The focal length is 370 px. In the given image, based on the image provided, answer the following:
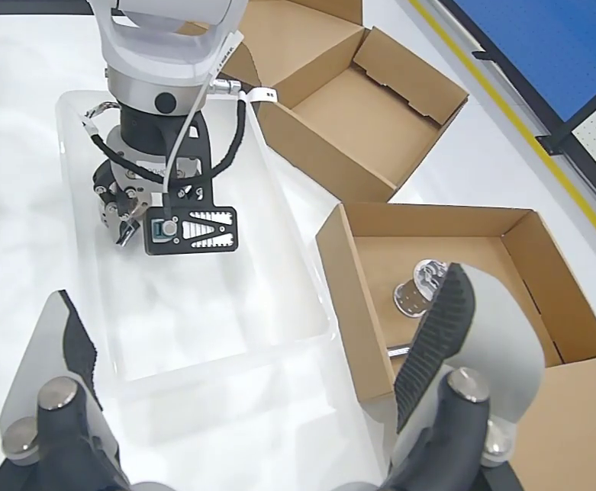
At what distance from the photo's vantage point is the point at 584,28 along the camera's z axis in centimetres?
147.7

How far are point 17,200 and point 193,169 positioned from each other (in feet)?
0.72

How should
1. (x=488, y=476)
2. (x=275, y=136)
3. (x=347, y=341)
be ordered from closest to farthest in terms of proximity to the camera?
(x=488, y=476) → (x=347, y=341) → (x=275, y=136)

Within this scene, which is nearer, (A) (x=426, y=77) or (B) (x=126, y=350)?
(B) (x=126, y=350)

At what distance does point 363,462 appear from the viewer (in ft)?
1.11

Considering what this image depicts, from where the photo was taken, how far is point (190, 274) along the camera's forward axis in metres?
0.38

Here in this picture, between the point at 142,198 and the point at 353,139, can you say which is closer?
the point at 142,198

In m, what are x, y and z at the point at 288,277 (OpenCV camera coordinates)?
(-0.012, 0.040, 0.411)

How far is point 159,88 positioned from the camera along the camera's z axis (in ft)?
0.81

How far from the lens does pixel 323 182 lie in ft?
1.67

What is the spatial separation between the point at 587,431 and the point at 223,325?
0.35 meters

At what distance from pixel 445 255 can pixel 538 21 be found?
1696 mm

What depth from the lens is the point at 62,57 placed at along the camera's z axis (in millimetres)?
468

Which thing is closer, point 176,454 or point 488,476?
point 488,476

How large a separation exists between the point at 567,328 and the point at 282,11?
2.157ft

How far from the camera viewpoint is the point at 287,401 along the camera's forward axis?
0.35 m

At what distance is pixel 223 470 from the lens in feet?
0.98

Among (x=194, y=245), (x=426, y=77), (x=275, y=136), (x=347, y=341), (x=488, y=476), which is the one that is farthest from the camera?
(x=426, y=77)

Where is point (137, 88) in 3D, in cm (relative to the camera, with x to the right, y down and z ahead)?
(-11.2, -10.8, 24.6)

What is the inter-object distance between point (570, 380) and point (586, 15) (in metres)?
1.76

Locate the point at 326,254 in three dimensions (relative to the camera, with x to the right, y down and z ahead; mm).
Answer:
(32, 14, 428)

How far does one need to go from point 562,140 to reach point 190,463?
206.3 cm

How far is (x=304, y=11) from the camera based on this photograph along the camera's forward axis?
652mm
